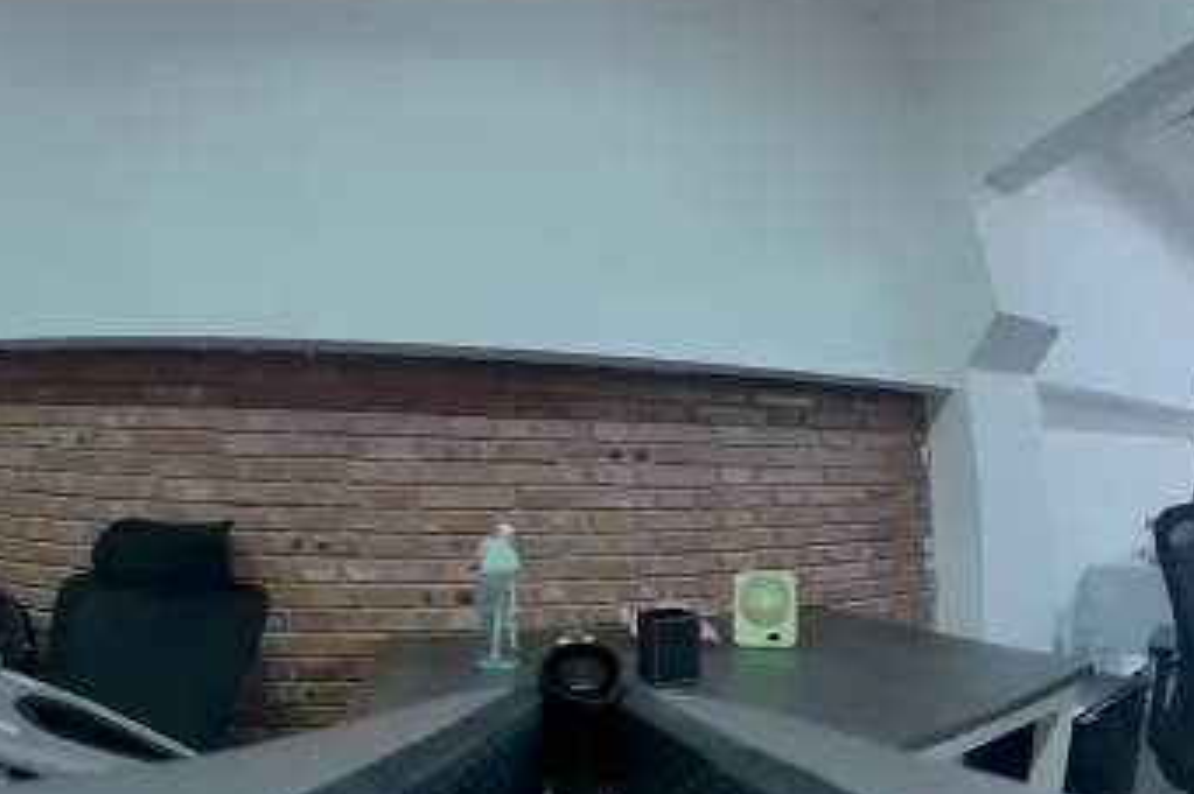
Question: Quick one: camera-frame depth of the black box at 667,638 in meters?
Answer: 0.857

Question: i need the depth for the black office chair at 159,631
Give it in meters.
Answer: 0.860

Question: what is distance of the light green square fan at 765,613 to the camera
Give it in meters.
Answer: 1.083

